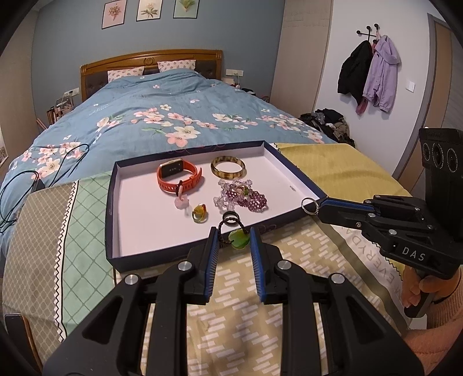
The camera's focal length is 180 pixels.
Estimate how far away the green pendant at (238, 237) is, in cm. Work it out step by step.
True size ≈ 1.4 cm
Endpoints: (232, 231), (246, 245)
Size in the image = √((246 − 232)² + (245 − 231)²) = 20 px
Depth = focal length × true size ÷ size in the image = 180 × 1.4 ÷ 20 = 12.6 cm
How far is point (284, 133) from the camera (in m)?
0.727
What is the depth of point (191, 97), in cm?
112.0
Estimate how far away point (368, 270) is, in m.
0.176
